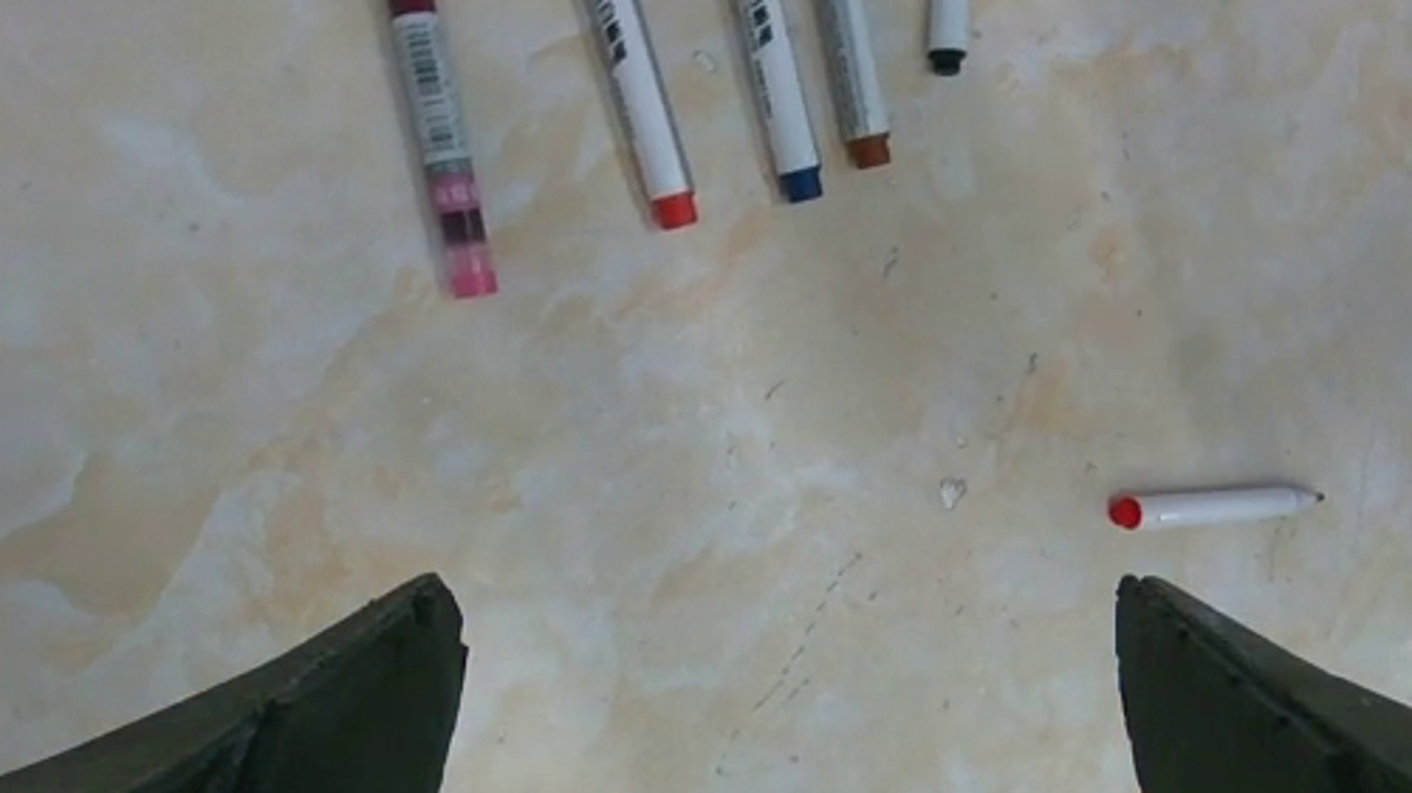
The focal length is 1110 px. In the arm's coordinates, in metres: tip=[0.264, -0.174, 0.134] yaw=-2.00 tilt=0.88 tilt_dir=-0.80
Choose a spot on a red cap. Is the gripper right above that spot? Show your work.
Red cap: at (673, 210)
Spot straight below the gripper: (591, 518)
Error right in the picture ~ 0.018 m
Error up in the picture ~ 0.071 m
Picture right, in the arm's axes = (cos(yaw), sin(yaw)) = (cos(-2.00), sin(-2.00)) = (-0.416, -0.909)
Picture up, in the arm's axes = (-sin(yaw), cos(yaw)) = (0.909, -0.416)
Move = error right * picture right + error up * picture up = 0.018 * (-0.416, -0.909) + 0.071 * (0.909, -0.416) = (0.057, -0.046) m
New position = tip + move = (0.264, -0.174) + (0.057, -0.046) = (0.321, -0.220) m
Distance to move = sqrt(0.057**2 + (-0.046)**2) = 0.073 m
Lined up (within 0.02 m)? 0.073 >= 0.02, so no
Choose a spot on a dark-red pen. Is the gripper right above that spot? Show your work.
Dark-red pen: at (422, 55)
Spot straight below the gripper: (591, 518)
Error right in the picture ~ -0.038 m
Error up in the picture ~ 0.099 m
Picture right, in the arm's axes = (cos(yaw), sin(yaw)) = (cos(-2.00), sin(-2.00)) = (-0.416, -0.909)
Picture up, in the arm's axes = (-sin(yaw), cos(yaw)) = (0.909, -0.416)
Move = error right * picture right + error up * picture up = -0.038 * (-0.416, -0.909) + 0.099 * (0.909, -0.416) = (0.106, -0.007) m
New position = tip + move = (0.264, -0.174) + (0.106, -0.007) = (0.370, -0.181) m
Distance to move = sqrt(0.106**2 + (-0.007)**2) = 0.106 m
Lined up (within 0.02 m)? 0.106 >= 0.02, so no
